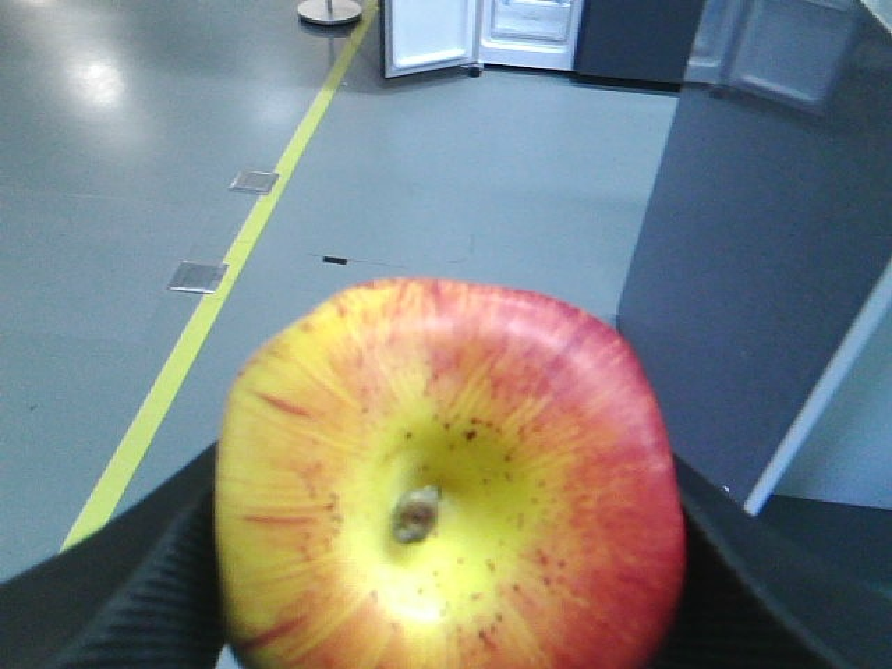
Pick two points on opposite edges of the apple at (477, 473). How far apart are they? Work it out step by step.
True size ≈ 6.0 cm
Opposite edges: (218, 473), (673, 473)
Apparent size = 673 - 218 = 455 px
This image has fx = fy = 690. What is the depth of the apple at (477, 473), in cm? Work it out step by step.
Distance from the camera = focal length × true size / apparent size = 690 × 6.0 / 455 = 9.1 cm
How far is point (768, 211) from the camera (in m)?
0.83
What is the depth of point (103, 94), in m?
2.45
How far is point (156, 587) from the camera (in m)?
0.08
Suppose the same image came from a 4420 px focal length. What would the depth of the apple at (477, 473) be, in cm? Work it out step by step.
Distance from the camera = focal length × true size / apparent size = 4420 × 6.0 / 455 = 58.3 cm
